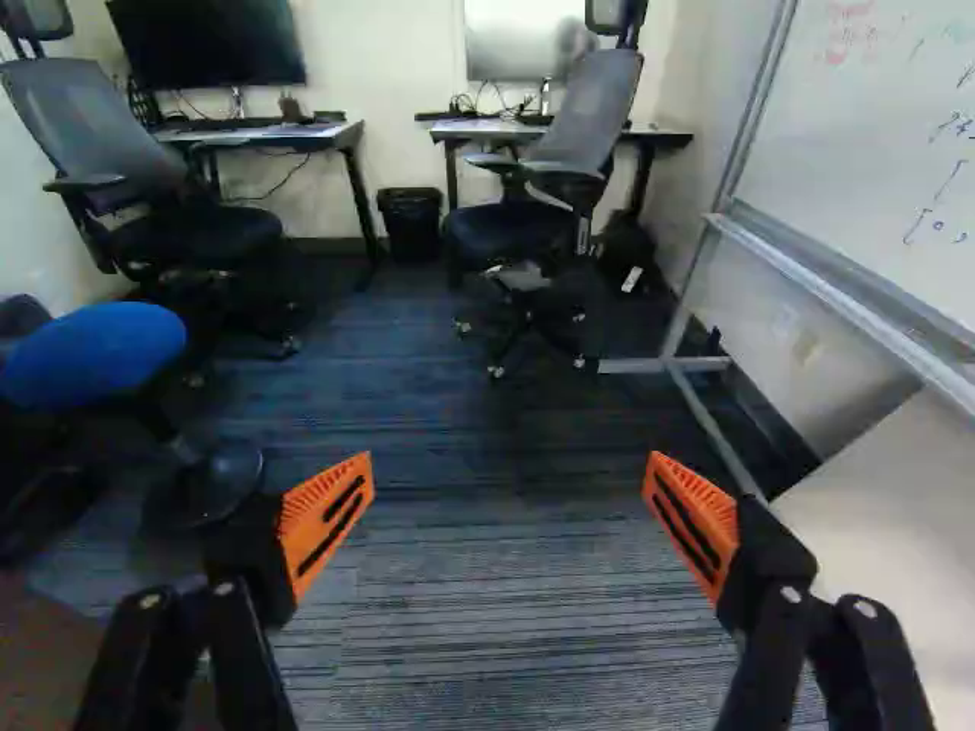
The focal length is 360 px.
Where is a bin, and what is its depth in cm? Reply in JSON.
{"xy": [410, 224], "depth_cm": 215.0}
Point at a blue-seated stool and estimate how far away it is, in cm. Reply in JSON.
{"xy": [93, 357], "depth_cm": 69.1}
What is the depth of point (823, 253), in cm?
73.6
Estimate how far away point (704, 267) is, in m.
1.171
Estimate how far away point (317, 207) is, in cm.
229.0
